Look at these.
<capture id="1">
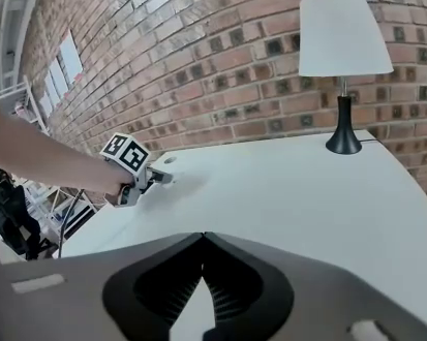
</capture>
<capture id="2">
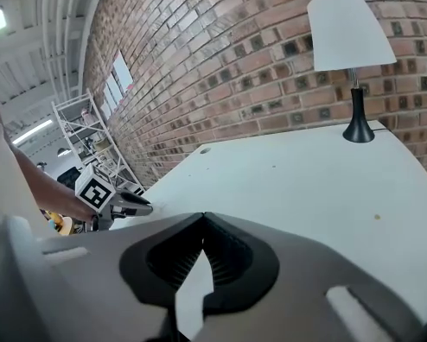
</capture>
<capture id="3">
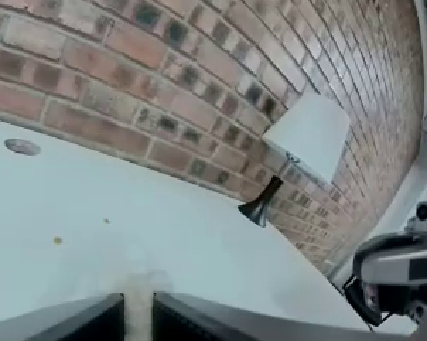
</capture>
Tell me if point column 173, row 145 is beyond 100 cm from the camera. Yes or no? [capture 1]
No
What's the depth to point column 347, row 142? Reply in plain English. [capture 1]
Close to 32.4 cm.
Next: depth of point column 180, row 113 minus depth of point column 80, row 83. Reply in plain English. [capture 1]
-9.6 cm.
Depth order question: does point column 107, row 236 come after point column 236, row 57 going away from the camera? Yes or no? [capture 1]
No
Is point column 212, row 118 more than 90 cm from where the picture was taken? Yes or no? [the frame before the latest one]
No
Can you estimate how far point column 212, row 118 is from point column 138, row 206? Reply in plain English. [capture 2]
~50.3 cm
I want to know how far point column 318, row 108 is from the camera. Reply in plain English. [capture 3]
About 53.3 cm from the camera.
